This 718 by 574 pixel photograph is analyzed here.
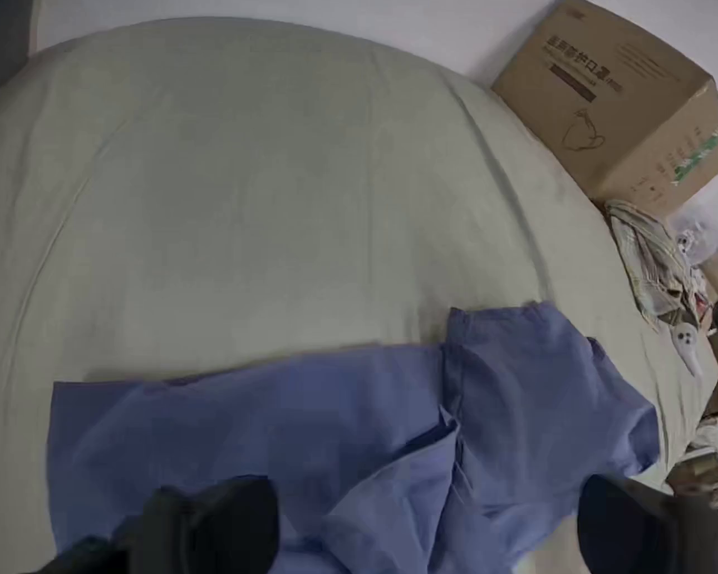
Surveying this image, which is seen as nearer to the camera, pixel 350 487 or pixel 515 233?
pixel 350 487

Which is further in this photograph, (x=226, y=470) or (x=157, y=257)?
(x=157, y=257)

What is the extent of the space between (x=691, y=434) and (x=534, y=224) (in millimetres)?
465

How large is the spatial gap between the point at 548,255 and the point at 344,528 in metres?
0.39

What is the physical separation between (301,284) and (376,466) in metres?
0.13

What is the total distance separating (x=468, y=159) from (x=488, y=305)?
0.28m

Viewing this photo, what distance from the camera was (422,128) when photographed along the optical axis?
44.3 centimetres

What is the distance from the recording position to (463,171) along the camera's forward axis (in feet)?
1.33

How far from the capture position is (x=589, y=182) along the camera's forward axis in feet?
2.11

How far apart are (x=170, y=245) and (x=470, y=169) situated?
14.89 inches

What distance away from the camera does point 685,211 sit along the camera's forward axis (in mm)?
769

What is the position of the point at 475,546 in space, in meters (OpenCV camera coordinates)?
(0.055, 0.137, 0.120)

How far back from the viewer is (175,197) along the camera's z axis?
0.23 meters

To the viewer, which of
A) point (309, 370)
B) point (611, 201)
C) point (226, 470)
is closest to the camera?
point (226, 470)

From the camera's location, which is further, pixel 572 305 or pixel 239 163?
pixel 572 305

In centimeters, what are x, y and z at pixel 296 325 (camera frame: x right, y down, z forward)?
(-4.0, 2.3, 19.7)

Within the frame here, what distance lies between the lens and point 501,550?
12.2cm

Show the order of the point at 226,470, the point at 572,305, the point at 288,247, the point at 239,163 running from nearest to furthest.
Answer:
the point at 226,470 < the point at 288,247 < the point at 239,163 < the point at 572,305

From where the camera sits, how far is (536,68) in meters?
0.77

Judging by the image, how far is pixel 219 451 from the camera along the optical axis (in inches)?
5.41

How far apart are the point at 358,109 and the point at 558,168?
1.784 ft

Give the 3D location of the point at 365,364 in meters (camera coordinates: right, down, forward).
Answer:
(0.003, 0.046, 0.183)

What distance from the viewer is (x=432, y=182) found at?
0.35m
